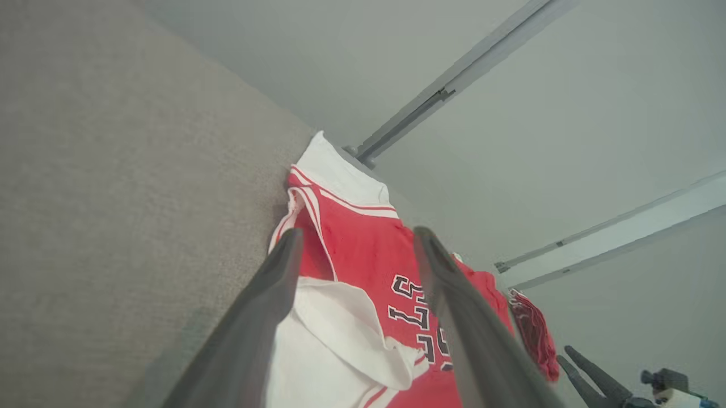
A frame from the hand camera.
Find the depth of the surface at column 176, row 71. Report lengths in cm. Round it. 23 centimetres
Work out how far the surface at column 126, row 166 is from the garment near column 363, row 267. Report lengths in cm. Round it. 18 centimetres
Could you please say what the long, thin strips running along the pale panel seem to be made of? They seem to be made of metal.
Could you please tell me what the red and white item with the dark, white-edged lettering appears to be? It appears to be a piece of clothing, likely a sports-style jersey.
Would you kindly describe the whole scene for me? Red and white fabric items, one bearing large printed characters, lie on a plain grey surface beside a pale wall or panel with metallic strips. Two dark gripper fingers reach in from the bottom of the view, and part of another dark gripper is visible at the lower right.
